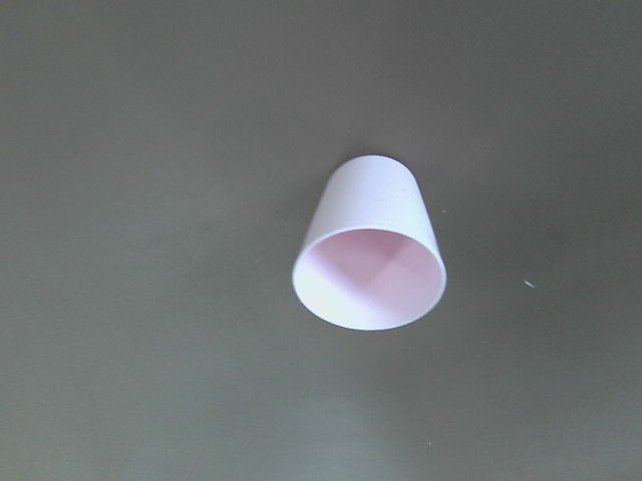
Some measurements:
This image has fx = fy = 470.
Operator: Which of these two is further from the camera: the spot at column 382, row 64, the spot at column 379, row 418?
Robot: the spot at column 379, row 418
Operator: What's the spatial distance between the spot at column 255, row 350 and the spot at column 379, row 418? Report lengths in cm. Roughly is fine.
Robot: 16cm
Operator: As seen in the photo, which lies farther from the camera: the spot at column 290, row 387 or the spot at column 232, row 93?
Robot: the spot at column 290, row 387
Operator: Estimate the depth separation of the spot at column 236, row 339 relative to the spot at column 562, row 107. Report lengths in cm. Roughly is fine.
Robot: 17cm
Operator: Could you work out the distance between the spot at column 290, row 387 and the spot at column 562, row 107? Report lengths in cm. Roughly is fine.
Robot: 35cm
